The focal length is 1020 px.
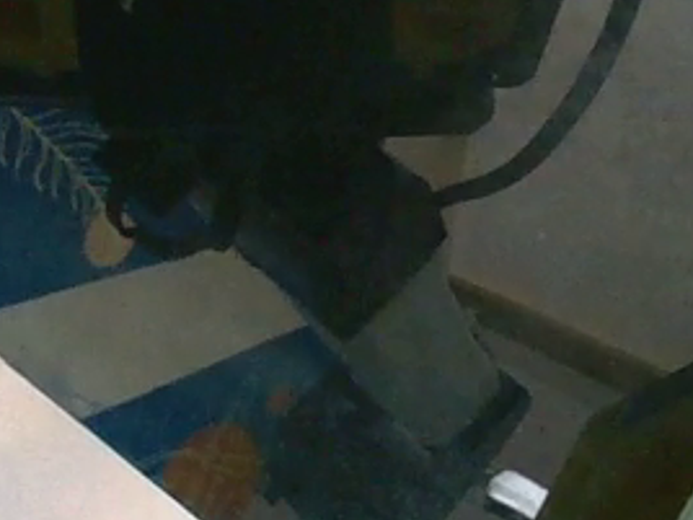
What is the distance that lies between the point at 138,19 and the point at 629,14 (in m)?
0.054

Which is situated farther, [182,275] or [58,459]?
[58,459]

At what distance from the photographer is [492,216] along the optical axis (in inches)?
3.69

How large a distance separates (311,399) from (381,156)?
0.096 ft

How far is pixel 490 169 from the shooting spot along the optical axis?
0.093 metres

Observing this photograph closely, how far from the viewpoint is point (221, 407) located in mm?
121

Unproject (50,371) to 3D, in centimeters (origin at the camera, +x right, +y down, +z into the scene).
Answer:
(-3.9, 1.5, 13.9)

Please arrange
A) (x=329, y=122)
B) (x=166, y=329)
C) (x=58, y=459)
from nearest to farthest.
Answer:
(x=329, y=122) < (x=166, y=329) < (x=58, y=459)

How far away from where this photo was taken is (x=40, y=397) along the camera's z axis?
14.6 centimetres

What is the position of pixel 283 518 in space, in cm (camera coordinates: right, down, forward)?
(-0.7, 3.1, 11.9)

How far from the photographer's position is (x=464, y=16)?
0.298 ft

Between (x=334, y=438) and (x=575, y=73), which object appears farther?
(x=334, y=438)

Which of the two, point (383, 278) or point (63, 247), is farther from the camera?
point (63, 247)

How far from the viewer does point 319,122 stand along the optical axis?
0.103 metres

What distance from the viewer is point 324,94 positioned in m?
0.101

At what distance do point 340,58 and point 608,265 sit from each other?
3.2 cm

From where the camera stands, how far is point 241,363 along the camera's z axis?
0.384 ft

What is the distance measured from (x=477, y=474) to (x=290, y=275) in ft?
0.095

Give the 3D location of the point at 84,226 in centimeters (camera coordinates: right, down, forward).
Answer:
(-3.1, -0.4, 12.6)

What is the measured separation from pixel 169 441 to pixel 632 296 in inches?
2.55

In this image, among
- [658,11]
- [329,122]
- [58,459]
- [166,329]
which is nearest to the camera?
[658,11]

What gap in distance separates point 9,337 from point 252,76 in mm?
59

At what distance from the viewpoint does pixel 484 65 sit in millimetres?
91
